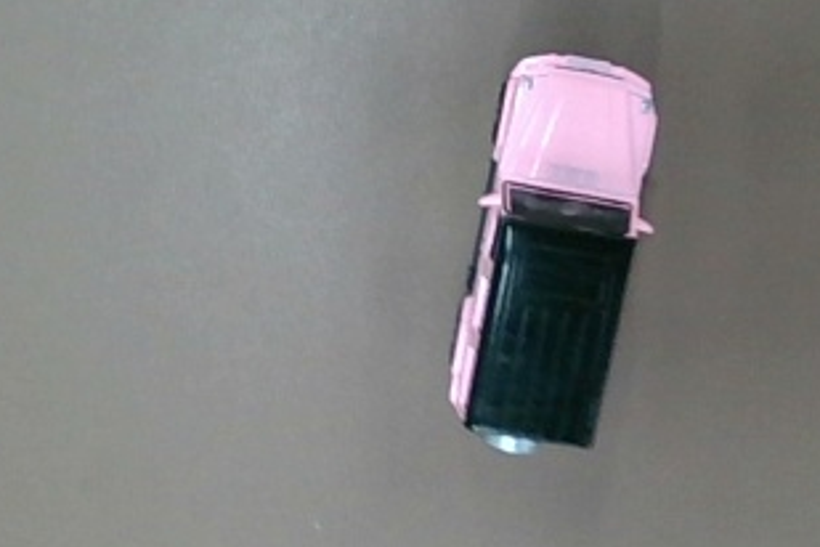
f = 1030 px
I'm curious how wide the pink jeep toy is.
Looks like 48 millimetres.
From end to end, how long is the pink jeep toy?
128 millimetres.
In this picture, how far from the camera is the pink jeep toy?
The pink jeep toy sits about 329 millimetres away.
